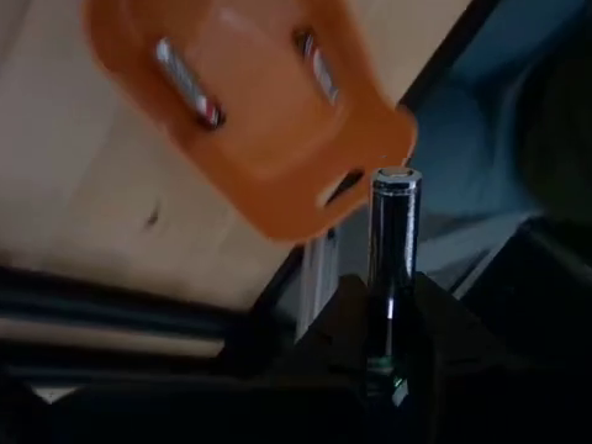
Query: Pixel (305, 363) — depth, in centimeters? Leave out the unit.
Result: 6.1
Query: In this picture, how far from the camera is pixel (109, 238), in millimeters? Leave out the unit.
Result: 247
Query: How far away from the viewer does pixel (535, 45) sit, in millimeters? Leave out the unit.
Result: 304
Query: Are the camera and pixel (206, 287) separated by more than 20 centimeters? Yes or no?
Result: Yes.
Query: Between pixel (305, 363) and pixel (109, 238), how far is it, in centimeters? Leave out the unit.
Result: 21.7
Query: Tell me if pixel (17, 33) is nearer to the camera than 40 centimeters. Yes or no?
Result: Yes.
